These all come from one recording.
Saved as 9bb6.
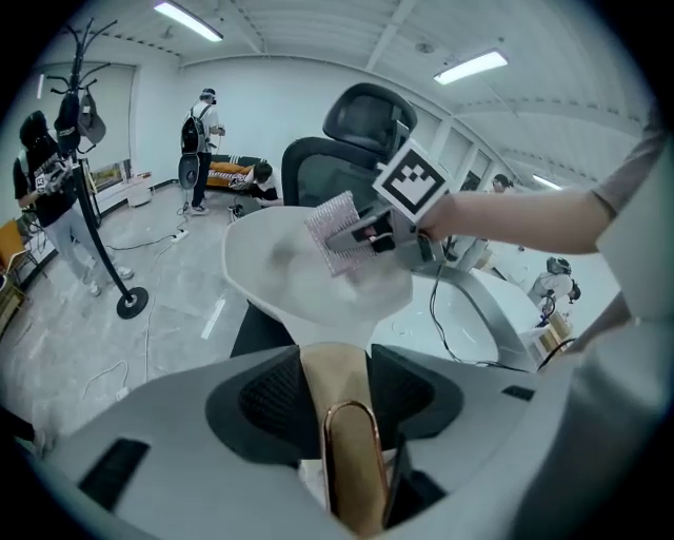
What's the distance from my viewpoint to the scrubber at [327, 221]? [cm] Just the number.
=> 25.6
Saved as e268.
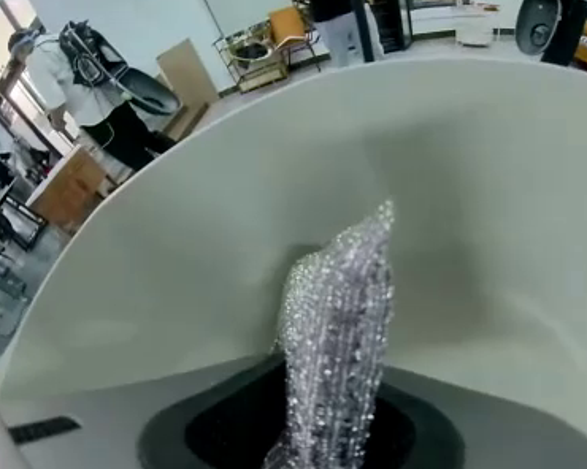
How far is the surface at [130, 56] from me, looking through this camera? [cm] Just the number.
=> 271.2
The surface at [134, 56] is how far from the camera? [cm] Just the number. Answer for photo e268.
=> 272.2
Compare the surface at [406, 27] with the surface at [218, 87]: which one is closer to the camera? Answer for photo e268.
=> surface at [406, 27]
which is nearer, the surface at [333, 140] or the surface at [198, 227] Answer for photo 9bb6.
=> surface at [333, 140]
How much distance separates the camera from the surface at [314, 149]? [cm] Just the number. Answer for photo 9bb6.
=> 31.0
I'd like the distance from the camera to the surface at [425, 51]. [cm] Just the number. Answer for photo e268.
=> 215.0
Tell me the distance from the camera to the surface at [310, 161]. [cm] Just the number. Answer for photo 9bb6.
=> 33.4
